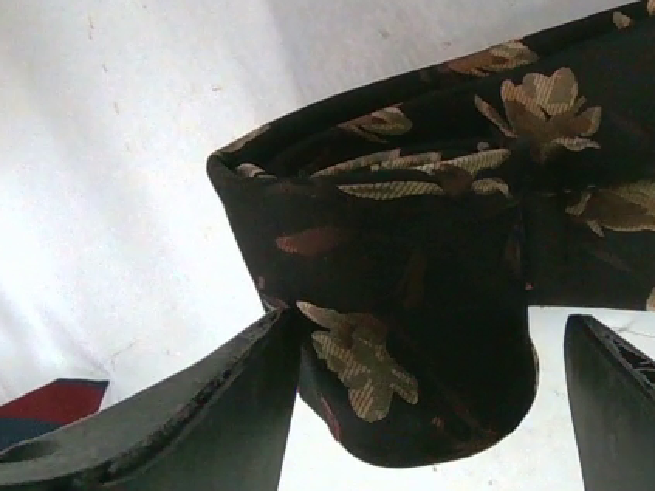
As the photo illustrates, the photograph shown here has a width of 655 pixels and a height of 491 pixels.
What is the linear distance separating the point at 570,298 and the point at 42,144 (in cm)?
24.1

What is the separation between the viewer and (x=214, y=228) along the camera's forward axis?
10.15 inches

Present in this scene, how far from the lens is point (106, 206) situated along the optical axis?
0.975 ft

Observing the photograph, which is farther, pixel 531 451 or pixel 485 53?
pixel 531 451

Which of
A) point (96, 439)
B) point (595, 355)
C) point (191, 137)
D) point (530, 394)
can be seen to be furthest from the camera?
point (191, 137)

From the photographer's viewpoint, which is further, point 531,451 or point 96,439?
point 531,451

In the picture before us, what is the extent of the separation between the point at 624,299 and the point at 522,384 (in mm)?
44

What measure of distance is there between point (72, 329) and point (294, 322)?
240 mm

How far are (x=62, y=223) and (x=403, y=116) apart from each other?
0.20m

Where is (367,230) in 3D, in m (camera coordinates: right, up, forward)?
(0.008, 0.003, 0.120)

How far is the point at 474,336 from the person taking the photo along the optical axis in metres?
0.13

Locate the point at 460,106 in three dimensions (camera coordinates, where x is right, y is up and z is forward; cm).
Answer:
(3.4, 3.6, 16.7)

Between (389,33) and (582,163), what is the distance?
67 mm

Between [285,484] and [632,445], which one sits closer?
[632,445]

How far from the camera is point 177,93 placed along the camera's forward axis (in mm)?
247

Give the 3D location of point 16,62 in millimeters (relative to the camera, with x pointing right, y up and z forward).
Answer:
(-129, 77, 305)

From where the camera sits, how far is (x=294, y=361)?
14.4 centimetres

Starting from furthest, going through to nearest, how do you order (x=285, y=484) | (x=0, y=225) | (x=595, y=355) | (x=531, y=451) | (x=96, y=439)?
(x=0, y=225) → (x=285, y=484) → (x=531, y=451) → (x=595, y=355) → (x=96, y=439)

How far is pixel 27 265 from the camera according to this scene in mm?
356

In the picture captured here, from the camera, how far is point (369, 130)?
180 millimetres

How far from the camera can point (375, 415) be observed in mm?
134

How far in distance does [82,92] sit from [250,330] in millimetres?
185

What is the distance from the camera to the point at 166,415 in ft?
0.30
